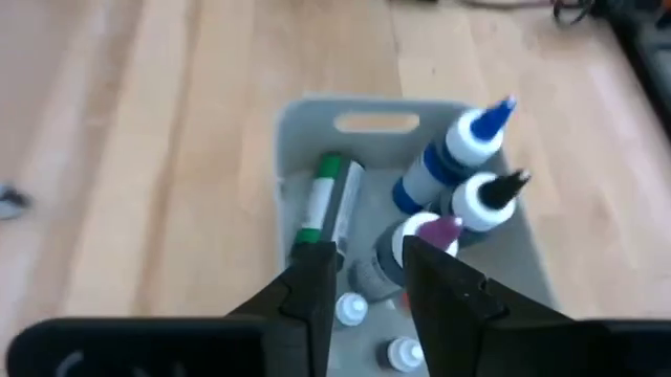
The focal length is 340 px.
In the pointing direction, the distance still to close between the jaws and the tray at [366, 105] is 11.0 cm.
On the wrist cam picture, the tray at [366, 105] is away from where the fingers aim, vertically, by 3.2 cm up.
